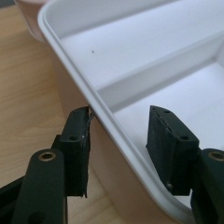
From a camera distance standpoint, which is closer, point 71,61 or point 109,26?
point 71,61

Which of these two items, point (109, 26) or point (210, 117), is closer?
point (210, 117)

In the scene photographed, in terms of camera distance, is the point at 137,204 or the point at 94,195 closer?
the point at 137,204

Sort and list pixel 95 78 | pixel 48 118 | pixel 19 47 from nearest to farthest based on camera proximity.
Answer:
pixel 95 78 → pixel 48 118 → pixel 19 47

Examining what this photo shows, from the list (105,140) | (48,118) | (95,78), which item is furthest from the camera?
(48,118)

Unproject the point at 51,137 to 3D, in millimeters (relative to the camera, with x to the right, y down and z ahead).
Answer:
(-66, 28, 218)

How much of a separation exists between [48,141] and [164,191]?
0.541 feet

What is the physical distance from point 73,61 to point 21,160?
0.457 ft

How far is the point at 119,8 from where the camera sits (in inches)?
7.87

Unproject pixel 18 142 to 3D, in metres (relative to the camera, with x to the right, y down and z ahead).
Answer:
(-0.101, 0.033, 0.210)

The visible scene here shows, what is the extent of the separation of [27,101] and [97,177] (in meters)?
0.12

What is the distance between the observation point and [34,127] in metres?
0.22

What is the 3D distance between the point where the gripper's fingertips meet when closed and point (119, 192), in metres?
0.06

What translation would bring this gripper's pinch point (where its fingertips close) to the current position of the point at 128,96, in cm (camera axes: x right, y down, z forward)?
(1.1, -1.9, 5.8)

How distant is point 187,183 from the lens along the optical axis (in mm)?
80

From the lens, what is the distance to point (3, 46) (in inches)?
10.96

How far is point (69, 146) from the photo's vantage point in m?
0.07

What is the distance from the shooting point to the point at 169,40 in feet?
0.66

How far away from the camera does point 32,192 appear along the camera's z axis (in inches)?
2.00

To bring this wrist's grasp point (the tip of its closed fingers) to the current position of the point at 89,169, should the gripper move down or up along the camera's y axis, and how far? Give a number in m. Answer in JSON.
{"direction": "down", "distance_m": 0.052}

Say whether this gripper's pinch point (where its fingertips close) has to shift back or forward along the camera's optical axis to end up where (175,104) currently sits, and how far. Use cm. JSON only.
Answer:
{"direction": "forward", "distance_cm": 6.5}

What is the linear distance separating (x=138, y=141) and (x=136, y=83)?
4.7 cm

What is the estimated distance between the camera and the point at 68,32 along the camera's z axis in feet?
0.62

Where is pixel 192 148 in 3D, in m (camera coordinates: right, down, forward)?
(0.028, 0.013, 0.074)

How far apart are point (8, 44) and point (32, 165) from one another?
28.0cm

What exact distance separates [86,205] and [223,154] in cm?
15.1

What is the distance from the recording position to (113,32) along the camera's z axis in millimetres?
199
